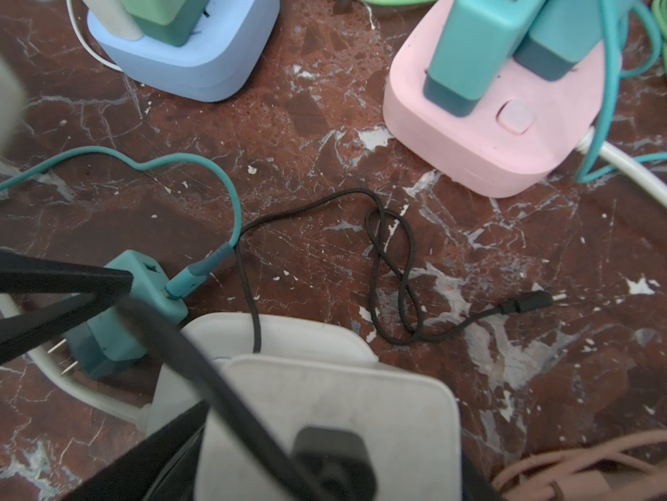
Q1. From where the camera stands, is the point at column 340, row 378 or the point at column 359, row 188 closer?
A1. The point at column 340, row 378, I think.

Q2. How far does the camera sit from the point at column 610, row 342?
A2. That's 147 millimeters.

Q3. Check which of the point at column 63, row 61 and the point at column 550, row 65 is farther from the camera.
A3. The point at column 63, row 61 sits farther back.

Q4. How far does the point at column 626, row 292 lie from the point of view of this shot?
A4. It's roughly 152 millimeters from the lens.

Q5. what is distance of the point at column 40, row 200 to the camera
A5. Depth: 172 millimeters.

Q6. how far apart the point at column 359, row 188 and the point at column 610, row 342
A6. Roughly 146 millimeters.

